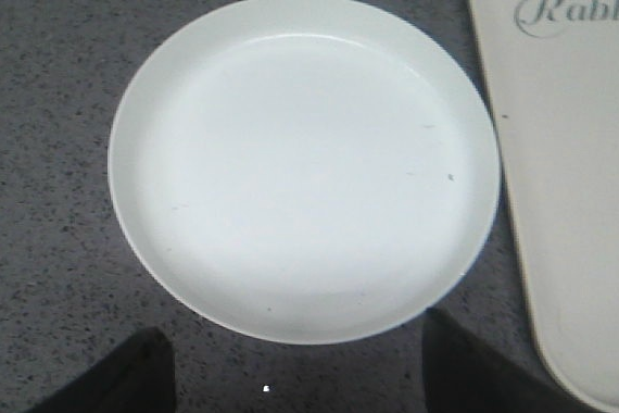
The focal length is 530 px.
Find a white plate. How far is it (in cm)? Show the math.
Pixel: (304, 167)
Endpoints: (109, 171), (499, 171)
Apparent size = 499 - 109 = 390 px
Physical size: about 18.4 cm
Distance from the camera = focal length * physical size / apparent size = 530 * 18.4 / 390 = 25.0 cm
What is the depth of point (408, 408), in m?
0.23
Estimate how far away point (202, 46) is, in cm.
28.8
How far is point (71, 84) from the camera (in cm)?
29.5
